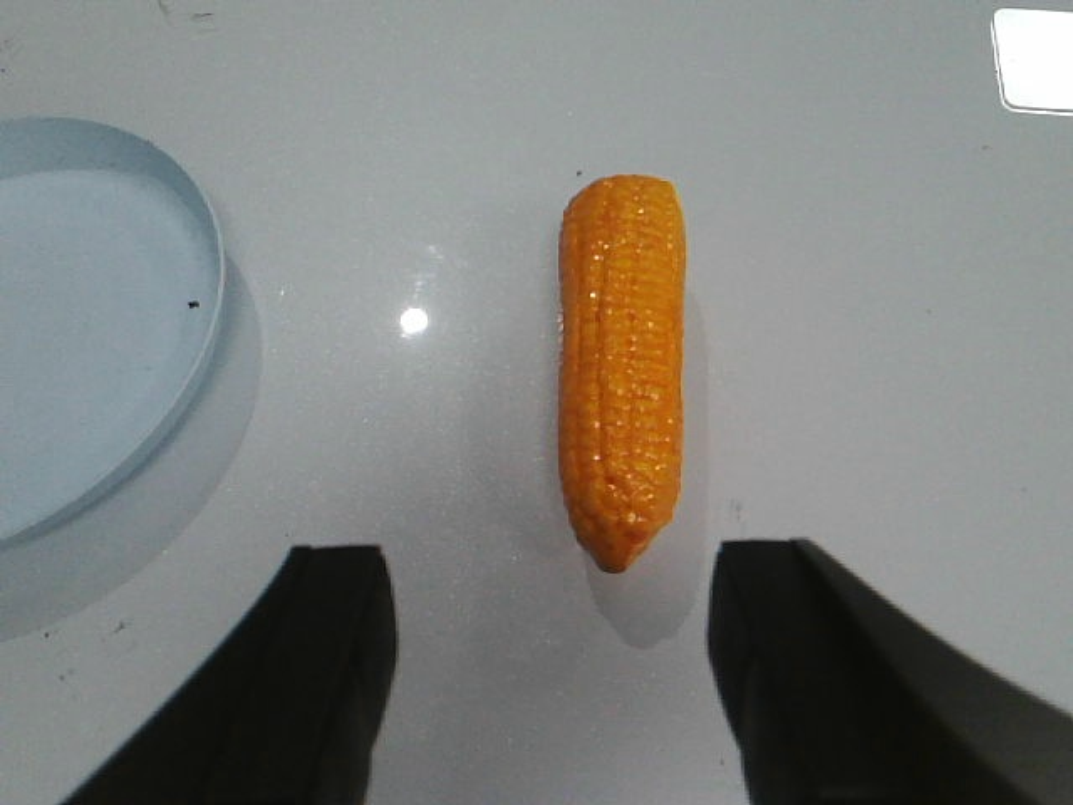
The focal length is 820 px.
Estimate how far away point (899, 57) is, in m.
0.36
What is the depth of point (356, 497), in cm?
27.9
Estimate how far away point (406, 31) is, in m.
0.38
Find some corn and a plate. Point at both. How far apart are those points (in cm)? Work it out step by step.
Corn: at (624, 227), depth ≈ 26.9 cm
Plate: at (113, 272), depth ≈ 32.3 cm
Offset in the image plane ≈ 19.3 cm
Depth offset = 32.3 - 26.9 = 5.4 cm
Total distance = sqrt(offset in the image plane^2 + depth offset^2) = sqrt(19.3^2 + 5.4^2) = 20.0 cm
